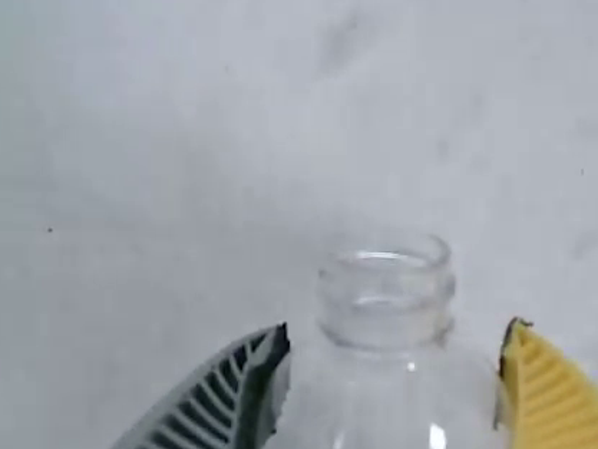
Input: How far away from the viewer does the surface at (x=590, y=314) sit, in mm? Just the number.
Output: 166
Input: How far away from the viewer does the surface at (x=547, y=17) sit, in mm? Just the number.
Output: 184
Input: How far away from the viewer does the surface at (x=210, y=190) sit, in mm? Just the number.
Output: 183
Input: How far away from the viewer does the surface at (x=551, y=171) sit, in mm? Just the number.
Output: 175
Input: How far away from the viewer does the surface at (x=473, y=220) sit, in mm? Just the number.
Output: 174
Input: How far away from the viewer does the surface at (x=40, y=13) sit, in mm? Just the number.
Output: 199
